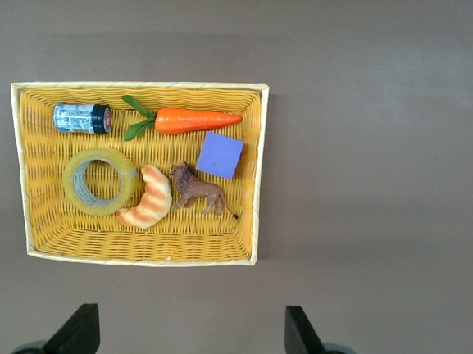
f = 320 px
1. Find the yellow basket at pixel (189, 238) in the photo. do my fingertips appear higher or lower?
lower
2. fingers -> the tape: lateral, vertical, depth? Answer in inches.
left by 8.5 / up by 1.0 / forward by 14.5
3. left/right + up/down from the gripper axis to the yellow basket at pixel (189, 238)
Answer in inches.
left by 1.3 / down by 2.4
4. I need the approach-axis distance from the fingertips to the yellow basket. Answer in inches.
16.0
